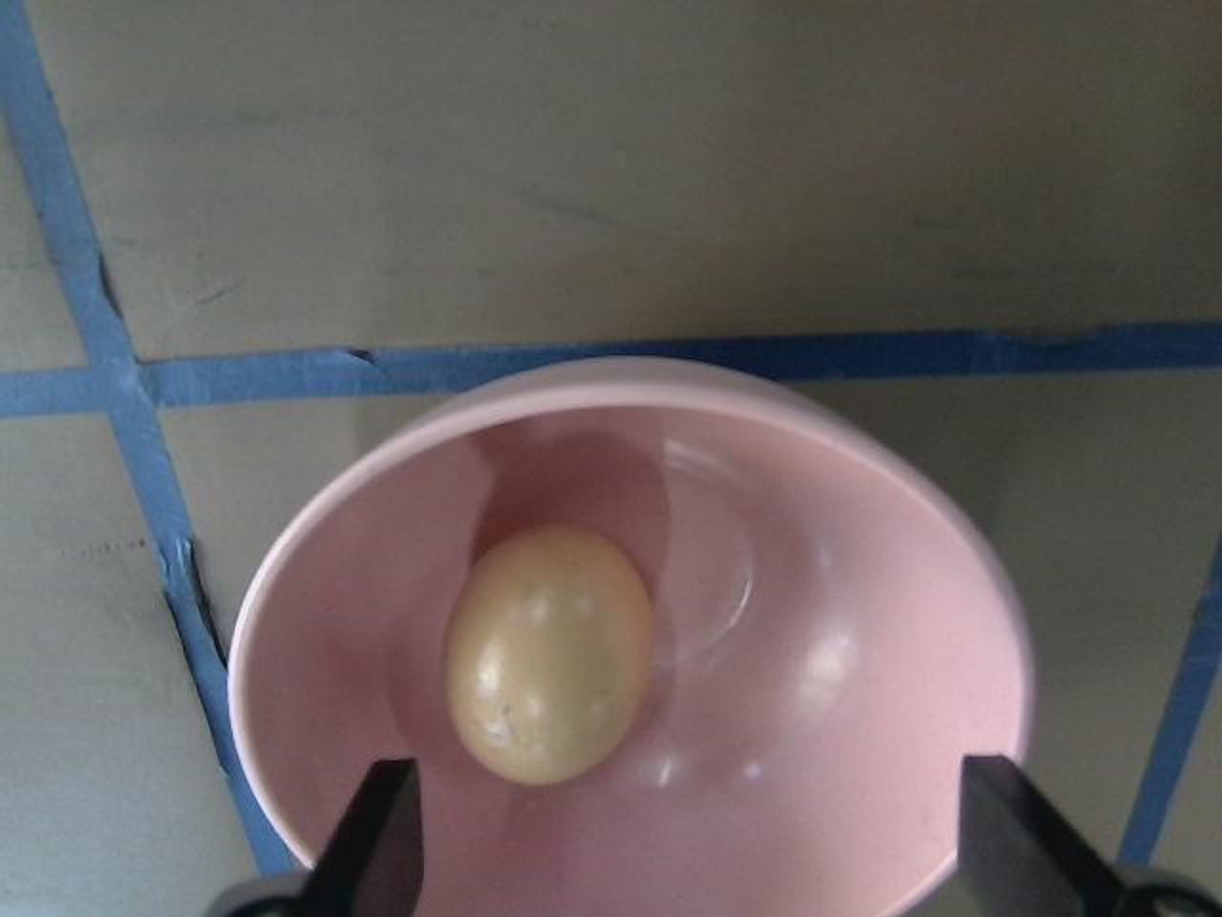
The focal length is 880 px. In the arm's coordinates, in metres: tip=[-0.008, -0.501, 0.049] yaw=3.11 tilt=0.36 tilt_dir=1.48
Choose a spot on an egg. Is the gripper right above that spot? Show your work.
Egg: pixel (548, 631)
Where the gripper would land: (675, 629)
Offset right in the picture ~ -0.026 m
Offset up in the picture ~ 0.018 m
Picture right, in the arm's axes = (cos(yaw), sin(yaw)) = (cos(3.11), sin(3.11)) = (-1.000, 0.032)
Picture up, in the arm's axes = (-sin(yaw), cos(yaw)) = (-0.032, -1.000)
Move = offset right * picture right + offset up * picture up = -0.026 * (-1.000, 0.032) + 0.018 * (-0.032, -1.000) = (0.025, -0.019) m
Target = tip + move = (-0.008, -0.501) + (0.025, -0.019) = (0.017, -0.520) m
Distance to move = sqrt(0.025**2 + (-0.019)**2) = 0.031 m
Lined up (within 0.02 m)? 0.031 >= 0.02, so no
